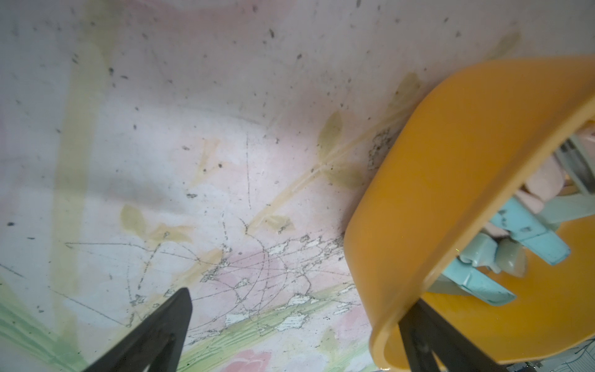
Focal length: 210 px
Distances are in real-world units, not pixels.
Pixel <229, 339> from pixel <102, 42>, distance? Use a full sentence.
The distance from pixel <229, 339> to pixel <102, 42> is 0.208 metres.

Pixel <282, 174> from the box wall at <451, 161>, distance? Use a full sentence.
The distance from pixel <282, 174> to the box wall at <451, 161> is 0.077 metres.

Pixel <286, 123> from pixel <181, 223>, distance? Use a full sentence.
The distance from pixel <286, 123> to pixel <181, 223> is 0.079 metres.

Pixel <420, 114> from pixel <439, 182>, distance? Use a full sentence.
The distance from pixel <420, 114> to pixel <439, 182> is 0.041 metres.

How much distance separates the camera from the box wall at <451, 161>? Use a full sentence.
In this image, the depth of the box wall at <451, 161> is roughly 0.078 metres.

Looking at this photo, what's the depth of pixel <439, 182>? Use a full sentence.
From the look of it, pixel <439, 182> is 0.079 metres from the camera.

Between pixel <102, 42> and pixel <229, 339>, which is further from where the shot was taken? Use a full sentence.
For pixel <229, 339> versus pixel <102, 42>, the deeper object is pixel <229, 339>.

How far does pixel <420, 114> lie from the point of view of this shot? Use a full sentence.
The estimated depth of pixel <420, 114> from the camera is 0.104 metres.

